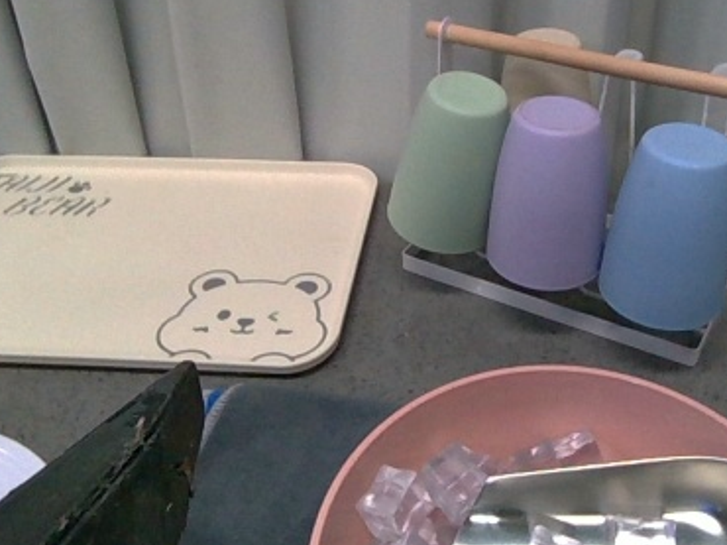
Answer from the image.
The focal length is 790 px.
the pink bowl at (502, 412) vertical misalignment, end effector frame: 0.202 metres down.
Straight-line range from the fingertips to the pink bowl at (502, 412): 0.283 metres.
